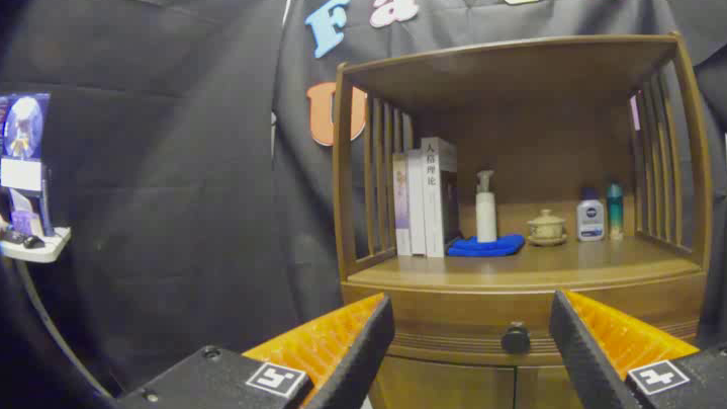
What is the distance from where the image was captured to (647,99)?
1.321 feet

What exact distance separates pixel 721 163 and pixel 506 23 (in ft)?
3.37

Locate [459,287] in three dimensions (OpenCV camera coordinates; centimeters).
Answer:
(12.7, 13.6, 43.3)

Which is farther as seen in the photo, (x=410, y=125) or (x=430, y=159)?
(x=410, y=125)

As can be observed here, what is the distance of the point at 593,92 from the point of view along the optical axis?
1.678ft

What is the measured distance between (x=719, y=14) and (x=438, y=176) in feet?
3.78

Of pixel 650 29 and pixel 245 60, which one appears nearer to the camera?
pixel 650 29

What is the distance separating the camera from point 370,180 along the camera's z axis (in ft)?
1.96

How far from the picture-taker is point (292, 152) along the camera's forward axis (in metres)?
1.29

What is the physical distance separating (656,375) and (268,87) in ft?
4.92

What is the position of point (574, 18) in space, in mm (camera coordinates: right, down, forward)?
(745, -819, 844)

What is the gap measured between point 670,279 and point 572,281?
0.14 meters

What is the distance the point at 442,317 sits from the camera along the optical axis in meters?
0.43

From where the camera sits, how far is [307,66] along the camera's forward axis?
4.486 ft

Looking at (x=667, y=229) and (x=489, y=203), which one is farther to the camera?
(x=489, y=203)

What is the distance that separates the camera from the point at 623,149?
1.830 ft

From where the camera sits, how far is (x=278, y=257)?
4.395 ft
